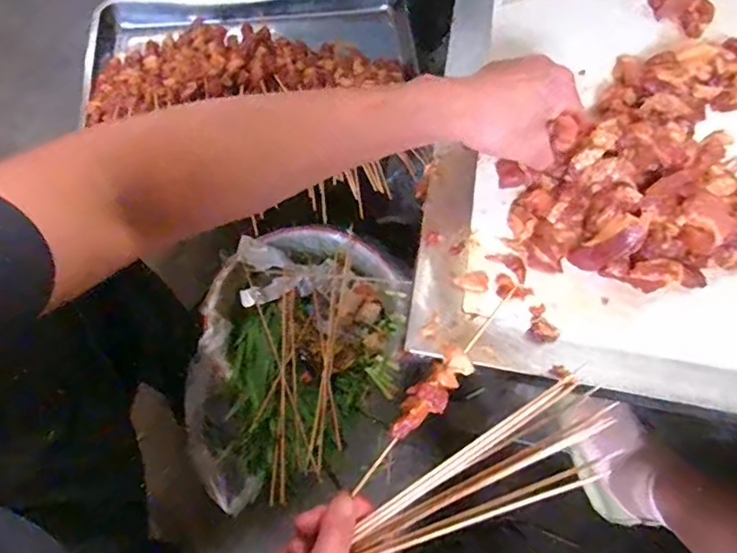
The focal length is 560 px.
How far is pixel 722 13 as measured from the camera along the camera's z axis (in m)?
0.570

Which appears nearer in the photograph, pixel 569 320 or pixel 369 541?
pixel 369 541

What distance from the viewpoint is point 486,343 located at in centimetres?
40.2

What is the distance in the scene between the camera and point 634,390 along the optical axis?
0.398 metres

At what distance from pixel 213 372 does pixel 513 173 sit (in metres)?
0.382

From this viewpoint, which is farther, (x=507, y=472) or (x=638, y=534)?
(x=638, y=534)

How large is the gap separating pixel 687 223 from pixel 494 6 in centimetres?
29.1

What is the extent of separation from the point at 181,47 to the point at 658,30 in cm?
55.5

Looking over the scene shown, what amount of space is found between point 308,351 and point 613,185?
372mm

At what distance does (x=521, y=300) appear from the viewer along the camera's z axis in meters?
0.419

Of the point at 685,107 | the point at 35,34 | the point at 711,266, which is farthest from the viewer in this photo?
the point at 35,34

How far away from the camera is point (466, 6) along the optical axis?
0.556 meters

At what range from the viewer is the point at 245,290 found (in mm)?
689

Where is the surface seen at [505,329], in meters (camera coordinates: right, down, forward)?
(0.099, 0.039, 0.409)

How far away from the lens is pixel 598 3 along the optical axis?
1.885 feet

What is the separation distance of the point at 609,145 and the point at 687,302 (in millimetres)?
132

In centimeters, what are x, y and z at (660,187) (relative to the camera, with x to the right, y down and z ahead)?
(21.1, -6.5, 41.6)

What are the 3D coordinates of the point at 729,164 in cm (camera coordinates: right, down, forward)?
(29.7, -9.2, 47.6)

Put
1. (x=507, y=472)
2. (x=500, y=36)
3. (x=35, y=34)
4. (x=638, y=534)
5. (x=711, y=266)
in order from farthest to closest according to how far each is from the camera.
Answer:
(x=35, y=34), (x=638, y=534), (x=500, y=36), (x=711, y=266), (x=507, y=472)

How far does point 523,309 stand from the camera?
41.7 cm

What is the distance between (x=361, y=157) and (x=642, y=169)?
21.8 cm

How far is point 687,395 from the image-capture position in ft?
1.297

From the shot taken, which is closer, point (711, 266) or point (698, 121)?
point (711, 266)
